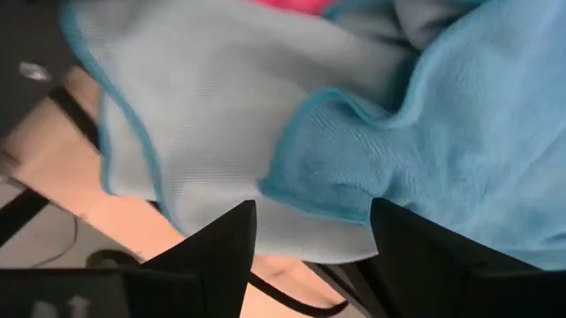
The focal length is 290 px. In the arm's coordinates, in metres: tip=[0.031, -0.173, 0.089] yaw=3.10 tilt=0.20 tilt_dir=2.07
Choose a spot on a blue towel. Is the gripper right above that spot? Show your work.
Blue towel: pixel (461, 157)
Going straight down, the gripper lands at: (301, 176)
Gap right in the picture ~ 0.076 m
Gap up in the picture ~ 0.005 m
Picture right, in the arm's axes = (cos(yaw), sin(yaw)) = (cos(3.10), sin(3.10)) = (-0.999, 0.042)
Picture up, in the arm's axes = (-sin(yaw), cos(yaw)) = (-0.042, -0.999)
Move = gap right * picture right + gap up * picture up = 0.076 * (-0.999, 0.042) + 0.005 * (-0.042, -0.999) = (-0.076, -0.002) m
New position = tip + move = (0.031, -0.173) + (-0.076, -0.002) = (-0.045, -0.175) m
Distance to move = sqrt((-0.076)**2 + (-0.002)**2) = 0.076 m
Lined up (within 0.02 m)? 0.076 >= 0.02, so no
